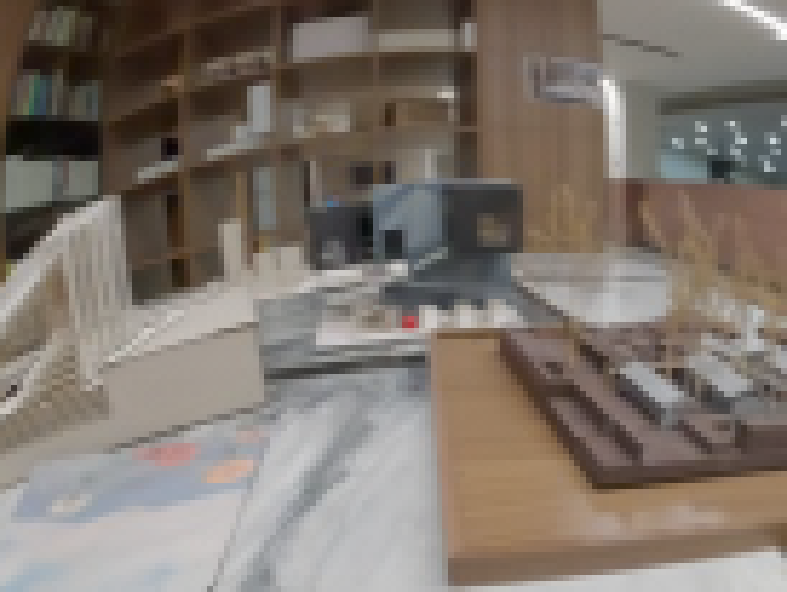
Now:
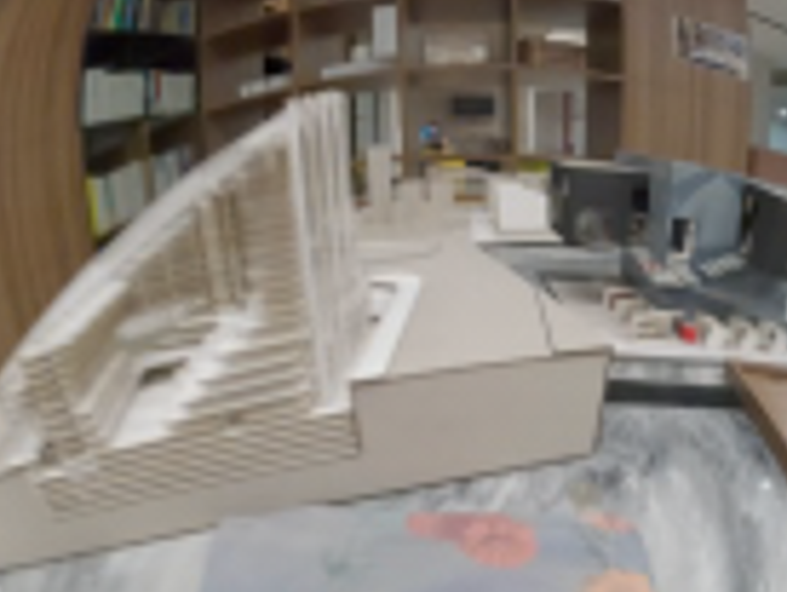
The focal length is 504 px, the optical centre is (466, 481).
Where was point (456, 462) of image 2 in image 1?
[168, 415]
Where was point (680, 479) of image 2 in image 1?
[326, 410]
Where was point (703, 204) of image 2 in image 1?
[407, 212]
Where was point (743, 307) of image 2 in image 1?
[465, 292]
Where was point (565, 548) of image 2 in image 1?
[214, 453]
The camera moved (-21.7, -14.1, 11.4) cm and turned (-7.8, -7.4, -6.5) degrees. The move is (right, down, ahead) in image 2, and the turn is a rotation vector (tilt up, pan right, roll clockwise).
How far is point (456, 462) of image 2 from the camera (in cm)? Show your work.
Same point in image 1: (168, 415)
Lens distortion: too large to triangulate
Depth by eye ≈ 33.6 cm
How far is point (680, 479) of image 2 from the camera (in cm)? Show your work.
Same point in image 1: (326, 410)
Lens distortion: too large to triangulate
Depth by eye ≈ 34.6 cm
